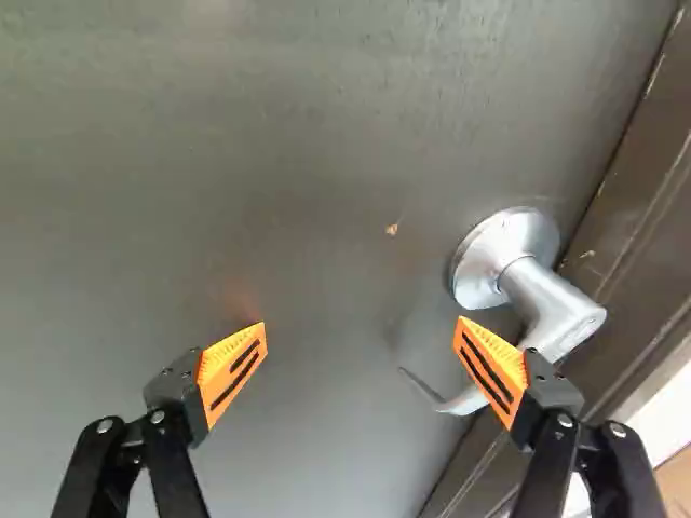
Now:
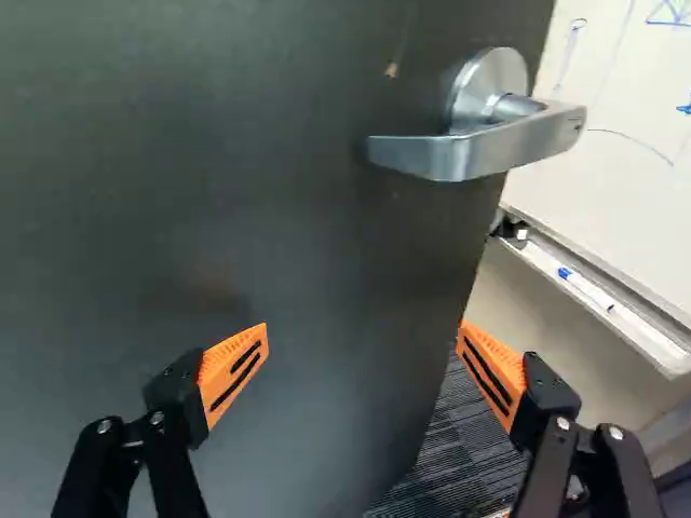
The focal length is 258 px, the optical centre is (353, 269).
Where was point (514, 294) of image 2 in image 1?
hidden
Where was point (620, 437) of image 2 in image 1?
on the gripper
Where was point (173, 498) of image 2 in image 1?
on the gripper
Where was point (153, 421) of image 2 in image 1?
on the gripper
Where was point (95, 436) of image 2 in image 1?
on the gripper
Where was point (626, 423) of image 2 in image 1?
hidden
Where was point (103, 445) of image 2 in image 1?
on the gripper
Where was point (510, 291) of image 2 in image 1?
hidden
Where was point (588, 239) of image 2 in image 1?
hidden
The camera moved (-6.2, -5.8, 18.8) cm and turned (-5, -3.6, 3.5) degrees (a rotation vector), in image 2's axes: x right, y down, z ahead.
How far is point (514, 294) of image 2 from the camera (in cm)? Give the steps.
Match in image 1: hidden, so can't triangulate
Depth by eye ≈ 88.6 cm
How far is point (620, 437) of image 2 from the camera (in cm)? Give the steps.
Match in image 1: it moves with the camera, so can't triangulate
Depth by eye ≈ 9.3 cm
